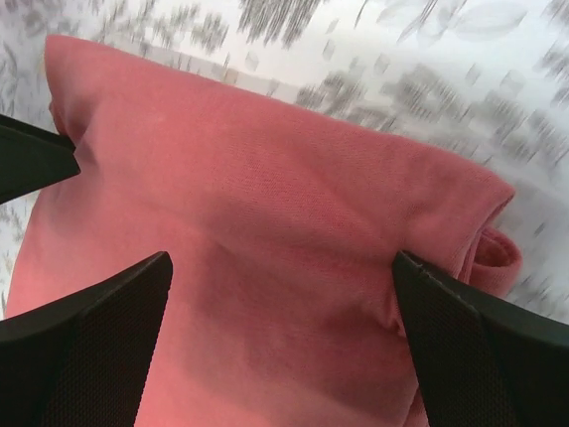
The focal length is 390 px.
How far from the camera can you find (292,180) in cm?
14.8

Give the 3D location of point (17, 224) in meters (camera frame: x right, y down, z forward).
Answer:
(-0.211, 0.009, 0.306)

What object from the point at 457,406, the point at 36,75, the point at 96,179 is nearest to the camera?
the point at 457,406

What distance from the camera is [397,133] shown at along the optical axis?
0.503 ft

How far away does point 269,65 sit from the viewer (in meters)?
0.180

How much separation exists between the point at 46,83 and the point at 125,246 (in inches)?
6.08

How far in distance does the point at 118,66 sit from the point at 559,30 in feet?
0.603

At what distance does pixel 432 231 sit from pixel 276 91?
0.096 meters

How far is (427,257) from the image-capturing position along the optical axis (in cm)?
12.8

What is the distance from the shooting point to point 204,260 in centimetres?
17.7

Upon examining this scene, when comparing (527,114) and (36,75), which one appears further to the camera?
(36,75)

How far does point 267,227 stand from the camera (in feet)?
0.506

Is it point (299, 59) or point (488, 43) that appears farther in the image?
point (299, 59)

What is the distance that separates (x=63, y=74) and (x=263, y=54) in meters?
0.114

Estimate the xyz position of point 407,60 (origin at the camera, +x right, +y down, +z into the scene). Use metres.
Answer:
(0.047, -0.059, 0.149)

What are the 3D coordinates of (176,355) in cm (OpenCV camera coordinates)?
(-5.1, 6.7, 18.4)

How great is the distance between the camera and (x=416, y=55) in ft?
0.483

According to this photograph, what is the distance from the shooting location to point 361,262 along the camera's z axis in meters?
0.141

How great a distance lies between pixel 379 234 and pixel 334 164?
3.0 cm

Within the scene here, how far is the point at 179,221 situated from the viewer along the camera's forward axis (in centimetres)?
18.1

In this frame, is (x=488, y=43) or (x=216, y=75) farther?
(x=216, y=75)

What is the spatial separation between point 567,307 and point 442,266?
0.047 meters

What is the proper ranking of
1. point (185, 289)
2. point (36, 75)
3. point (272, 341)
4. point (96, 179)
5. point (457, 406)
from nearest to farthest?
point (457, 406) < point (272, 341) < point (185, 289) < point (96, 179) < point (36, 75)
